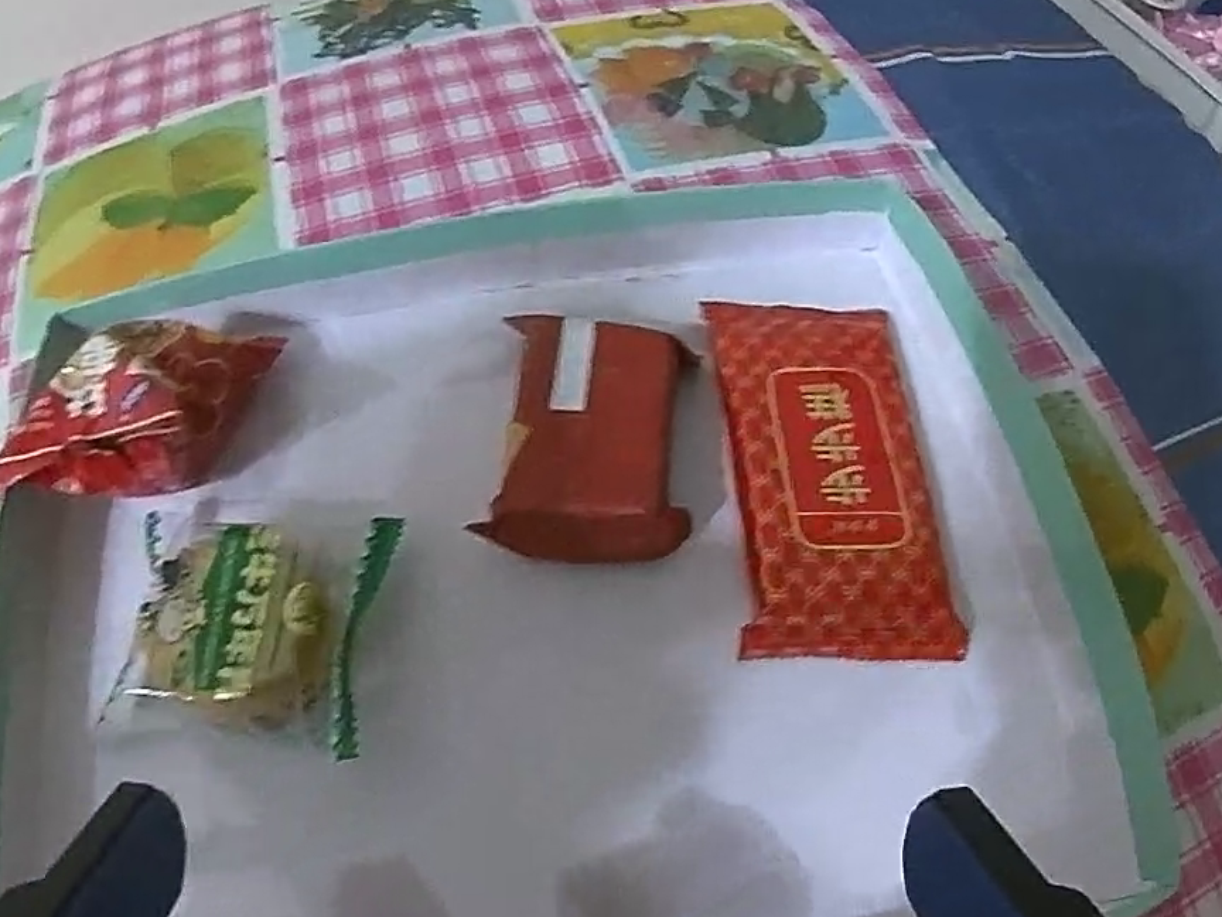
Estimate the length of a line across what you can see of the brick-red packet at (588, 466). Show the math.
Real size ≈ 6.7 cm
Opposite edges: (576, 564), (606, 321)
Size in pixels = √((606 − 576)² + (564 − 321)²) = 245 px
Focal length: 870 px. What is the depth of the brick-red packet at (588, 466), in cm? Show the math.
Distance from the camera = focal length × real size ÷ size in pixels = 870 × 6.7 ÷ 245 = 23.8 cm
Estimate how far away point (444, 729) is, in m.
0.21
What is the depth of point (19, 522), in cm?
22.9
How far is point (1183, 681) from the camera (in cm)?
19.9
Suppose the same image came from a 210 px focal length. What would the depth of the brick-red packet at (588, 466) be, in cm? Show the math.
Distance from the camera = focal length × real size ÷ size in pixels = 210 × 6.7 ÷ 245 = 5.7 cm
